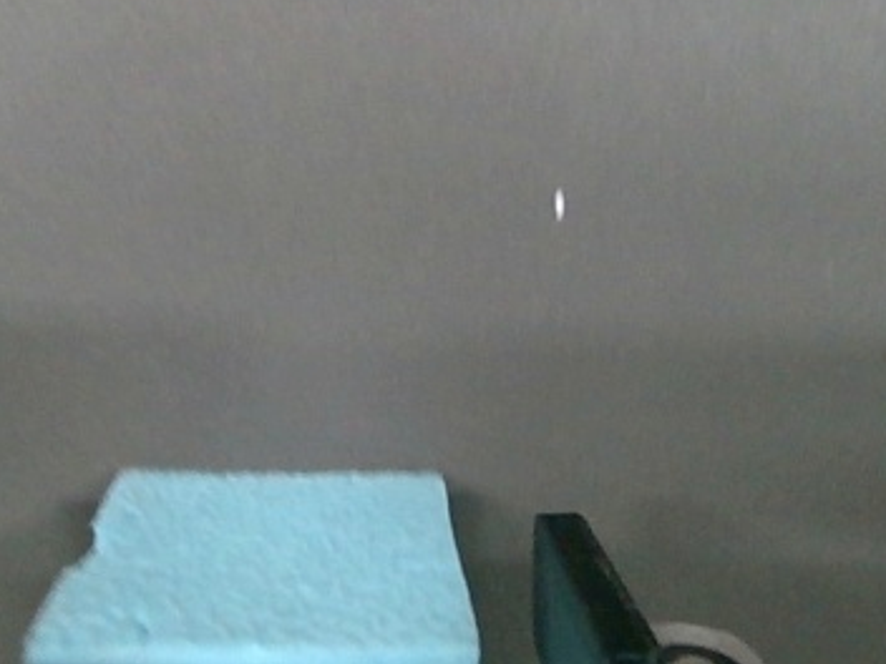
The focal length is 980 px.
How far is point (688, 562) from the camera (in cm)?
17.3
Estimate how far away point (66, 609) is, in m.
0.140
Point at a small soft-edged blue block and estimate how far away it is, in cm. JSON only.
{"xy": [255, 637], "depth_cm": 13.3}
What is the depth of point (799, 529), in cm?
17.2
